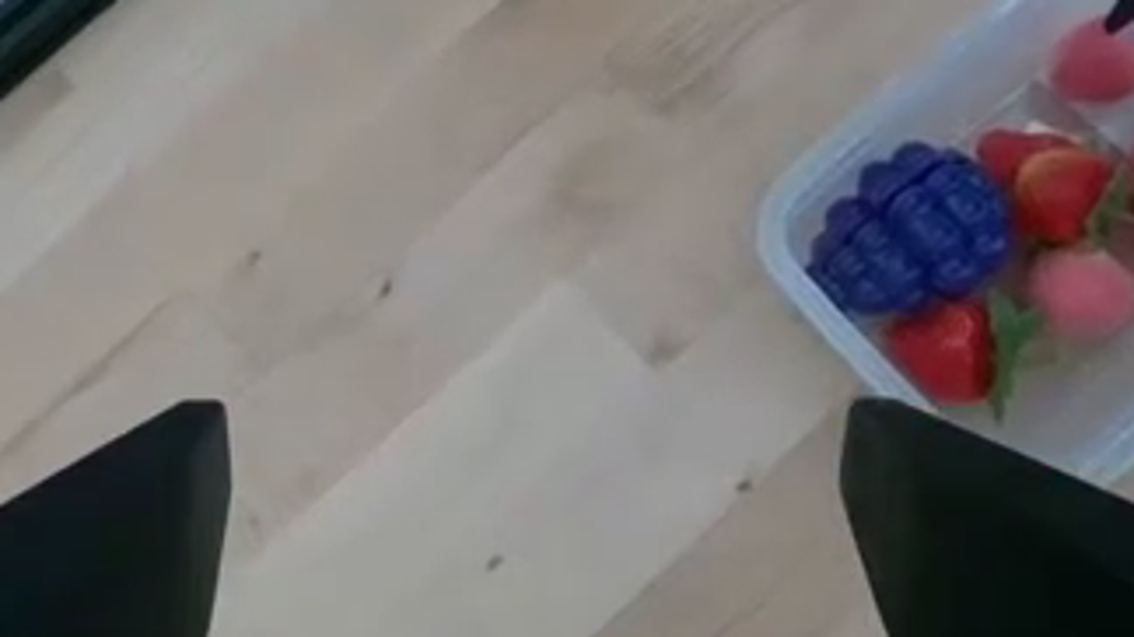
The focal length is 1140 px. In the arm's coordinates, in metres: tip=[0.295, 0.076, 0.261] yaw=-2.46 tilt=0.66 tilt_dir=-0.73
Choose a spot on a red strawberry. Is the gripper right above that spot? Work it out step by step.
Red strawberry: pixel (1069, 176)
Where the gripper would land: (581, 565)
Gap right in the picture ≈ 0.149 m
Gap up in the picture ≈ 0.108 m
Picture right, in the arm's axes = (cos(yaw), sin(yaw)) = (cos(-2.46), sin(-2.46)) = (-0.777, -0.630)
Picture up, in the arm's axes = (-sin(yaw), cos(yaw)) = (0.630, -0.777)
Move = gap right × picture right + gap up × picture up = 0.149 × (-0.777, -0.630) + 0.108 × (0.630, -0.777) = (-0.048, -0.178) m
New position = tip + move = (0.295, 0.076) + (-0.048, -0.178) = (0.247, -0.102) m
Length of the move = √((-0.048)² + (-0.178)²) = 0.184 m
Lined up (within 0.02 m)? 0.184 ≥ 0.02, so no
